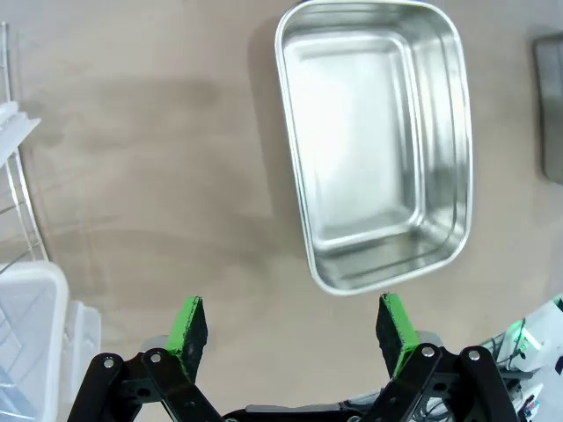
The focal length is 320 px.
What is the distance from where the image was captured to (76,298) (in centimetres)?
23.3

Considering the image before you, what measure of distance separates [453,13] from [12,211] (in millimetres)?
417

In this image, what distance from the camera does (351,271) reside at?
0.23 m

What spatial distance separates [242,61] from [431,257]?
199 mm

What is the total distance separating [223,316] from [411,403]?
21.2cm

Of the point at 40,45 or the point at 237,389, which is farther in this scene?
the point at 237,389

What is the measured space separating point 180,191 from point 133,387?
0.514 feet

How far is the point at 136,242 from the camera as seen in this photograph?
228mm

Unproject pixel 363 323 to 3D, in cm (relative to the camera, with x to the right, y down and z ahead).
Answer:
(8.1, 10.7, 29.0)

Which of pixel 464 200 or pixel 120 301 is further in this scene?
pixel 120 301

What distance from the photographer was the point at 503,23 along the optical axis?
0.22 m

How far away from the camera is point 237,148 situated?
8.70 inches

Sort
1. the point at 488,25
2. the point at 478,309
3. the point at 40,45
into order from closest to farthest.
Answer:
the point at 40,45 → the point at 488,25 → the point at 478,309

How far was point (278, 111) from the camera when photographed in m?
0.22

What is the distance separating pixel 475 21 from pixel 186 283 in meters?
0.35

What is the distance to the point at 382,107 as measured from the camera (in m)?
0.23

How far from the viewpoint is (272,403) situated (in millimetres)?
306

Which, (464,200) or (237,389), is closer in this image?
(464,200)

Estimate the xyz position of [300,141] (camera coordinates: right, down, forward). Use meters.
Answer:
(0.014, -0.052, 0.225)

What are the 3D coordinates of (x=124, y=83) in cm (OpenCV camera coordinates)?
(-10.9, -9.1, 19.2)

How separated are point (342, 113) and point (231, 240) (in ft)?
0.42

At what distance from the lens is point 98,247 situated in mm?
224

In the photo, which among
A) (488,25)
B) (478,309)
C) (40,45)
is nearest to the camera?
(40,45)
